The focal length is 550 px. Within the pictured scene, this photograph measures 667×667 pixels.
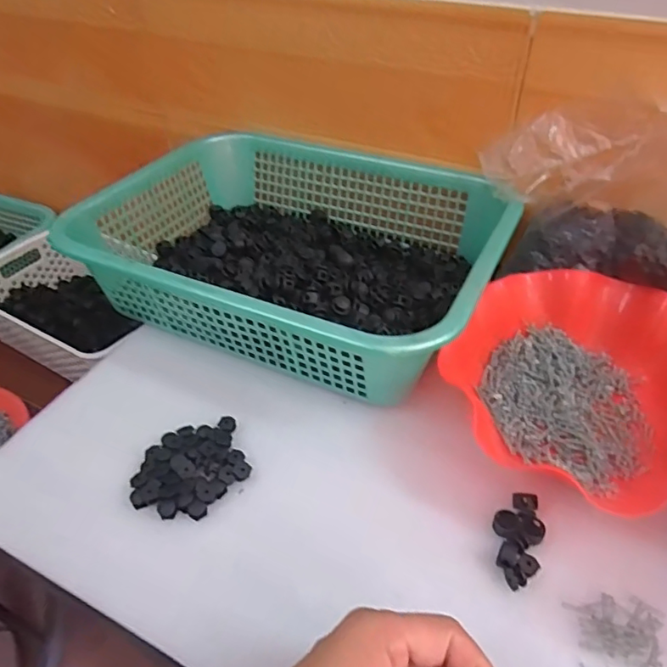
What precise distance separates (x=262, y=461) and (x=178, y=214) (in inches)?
13.71

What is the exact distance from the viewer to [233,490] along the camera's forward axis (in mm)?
408

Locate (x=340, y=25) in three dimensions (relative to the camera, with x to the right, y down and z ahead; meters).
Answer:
(0.007, -0.304, 0.545)

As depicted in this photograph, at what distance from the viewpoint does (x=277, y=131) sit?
721 mm

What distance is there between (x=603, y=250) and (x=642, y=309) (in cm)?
6.0

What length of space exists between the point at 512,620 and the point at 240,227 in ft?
1.542

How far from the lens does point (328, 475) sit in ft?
1.388

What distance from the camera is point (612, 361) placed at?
47.8 cm

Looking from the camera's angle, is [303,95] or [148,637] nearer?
[148,637]

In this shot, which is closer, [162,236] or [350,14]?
[350,14]

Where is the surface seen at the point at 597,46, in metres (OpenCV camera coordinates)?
(0.222, -0.242, 0.464)

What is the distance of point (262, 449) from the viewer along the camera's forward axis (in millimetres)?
433

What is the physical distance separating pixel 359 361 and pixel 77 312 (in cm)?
55.0

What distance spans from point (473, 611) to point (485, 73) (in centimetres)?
45.8

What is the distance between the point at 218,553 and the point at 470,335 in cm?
26.0

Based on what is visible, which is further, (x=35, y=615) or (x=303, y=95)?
(x=35, y=615)

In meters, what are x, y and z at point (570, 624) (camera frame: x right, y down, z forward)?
(0.144, 0.176, 0.334)

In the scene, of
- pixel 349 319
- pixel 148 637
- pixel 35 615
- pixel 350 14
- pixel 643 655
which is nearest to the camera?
pixel 643 655

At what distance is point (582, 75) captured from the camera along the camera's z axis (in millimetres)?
483

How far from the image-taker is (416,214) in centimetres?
61.9

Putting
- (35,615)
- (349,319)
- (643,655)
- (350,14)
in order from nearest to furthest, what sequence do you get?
(643,655)
(349,319)
(350,14)
(35,615)

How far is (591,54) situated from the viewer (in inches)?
18.53

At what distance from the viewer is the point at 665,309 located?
0.465m
